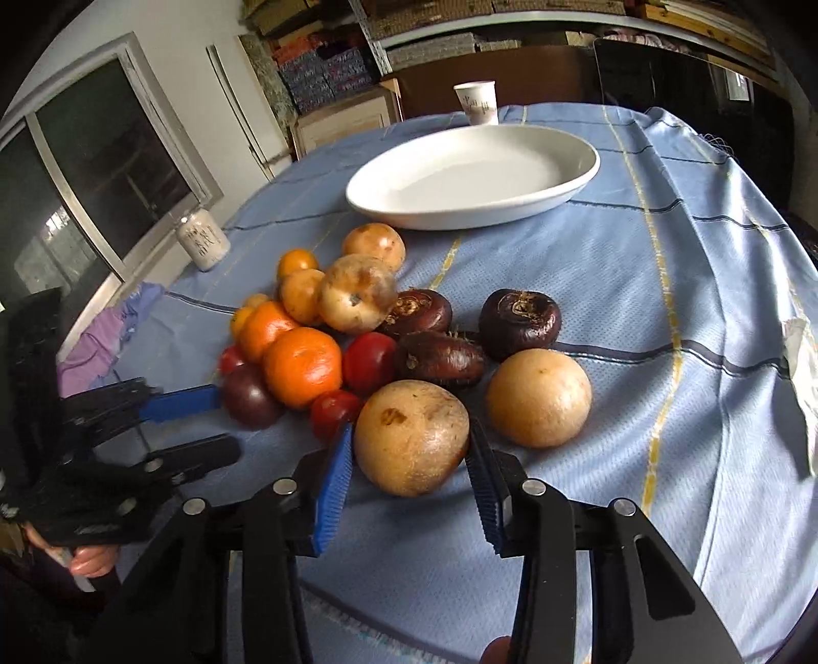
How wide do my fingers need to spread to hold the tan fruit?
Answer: A gripper closing on the tan fruit needs an opening of about 4.1 cm.
